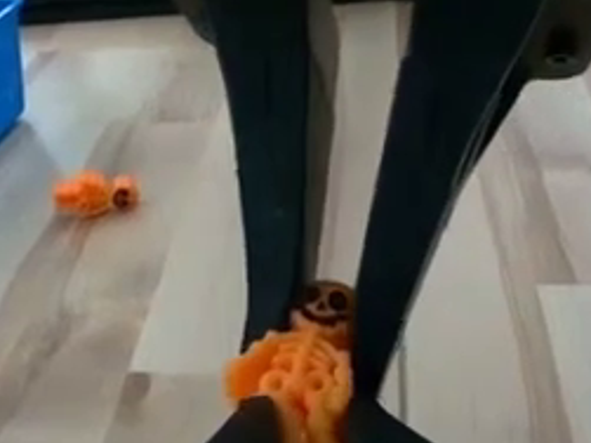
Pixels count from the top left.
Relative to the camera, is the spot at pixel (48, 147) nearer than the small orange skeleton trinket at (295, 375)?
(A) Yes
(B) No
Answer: (B)
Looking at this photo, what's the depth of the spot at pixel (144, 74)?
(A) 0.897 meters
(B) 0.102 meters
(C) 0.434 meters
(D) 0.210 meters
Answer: (C)
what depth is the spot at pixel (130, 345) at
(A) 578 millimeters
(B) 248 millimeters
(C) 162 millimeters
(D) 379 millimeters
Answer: (B)
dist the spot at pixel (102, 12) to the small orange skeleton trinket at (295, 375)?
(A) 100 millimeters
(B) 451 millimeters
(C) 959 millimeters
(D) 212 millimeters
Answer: (B)
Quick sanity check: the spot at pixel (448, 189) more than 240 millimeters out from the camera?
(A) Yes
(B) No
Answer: (B)
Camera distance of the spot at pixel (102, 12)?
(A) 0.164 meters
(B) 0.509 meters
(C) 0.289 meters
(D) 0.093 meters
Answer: (B)
